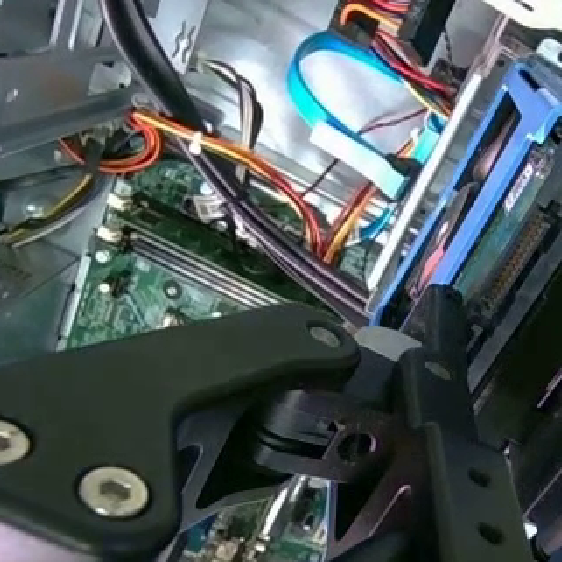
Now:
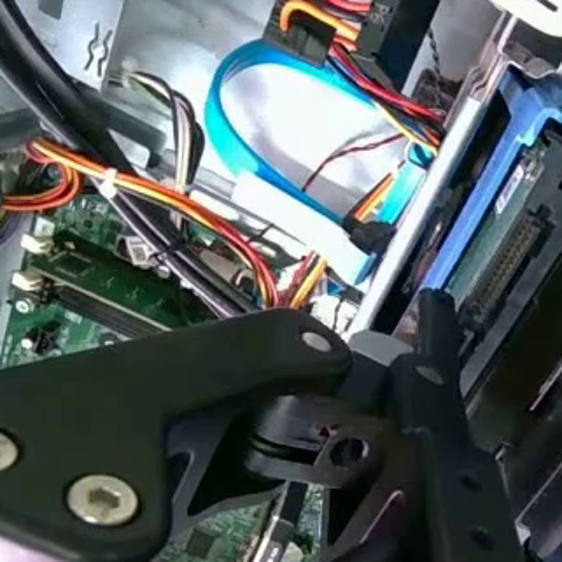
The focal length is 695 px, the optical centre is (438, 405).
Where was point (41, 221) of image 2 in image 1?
[120, 184]
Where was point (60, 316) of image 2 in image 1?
[131, 265]
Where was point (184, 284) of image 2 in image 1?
[240, 234]
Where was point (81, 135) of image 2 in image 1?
[175, 105]
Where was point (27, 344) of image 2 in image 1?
[104, 288]
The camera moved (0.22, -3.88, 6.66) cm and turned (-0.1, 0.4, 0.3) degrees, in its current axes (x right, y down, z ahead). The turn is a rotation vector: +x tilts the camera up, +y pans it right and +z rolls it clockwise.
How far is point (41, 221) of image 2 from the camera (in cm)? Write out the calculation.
Match in image 1: (120, 184)
Lens distortion: small
With the camera's turn undone = (120, 184) rotated by (0.1, -0.4, -0.3) degrees = (113, 184)
Parallax in x = 113 − 41 = 72 px
Pixels from centre = 113 − 438 = -325 px
Depth = (focal length × move right − pixels from centre × move ahead) / parallax = (695 × 0.22 − (-325) × 6.66) / 72 = (152.9 − (-2164.5)) / 72 = 2317.4 / 72 = 32.2 cm
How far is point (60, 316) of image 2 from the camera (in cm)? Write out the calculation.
Match in image 1: (131, 265)
Lens distortion: small
With the camera's turn undone = (131, 265) rotated by (0.1, -0.4, -0.3) degrees = (124, 265)
Parallax in x = 124 − 60 = 64 px
Pixels from centre = 124 − 438 = -314 px
Depth = (focal length × move right − pixels from centre × move ahead) / parallax = (695 × 0.22 − (-314) × 6.66) / 64 = (152.9 − (-2091.24)) / 64 = 2244.14 / 64 = 35.1 cm
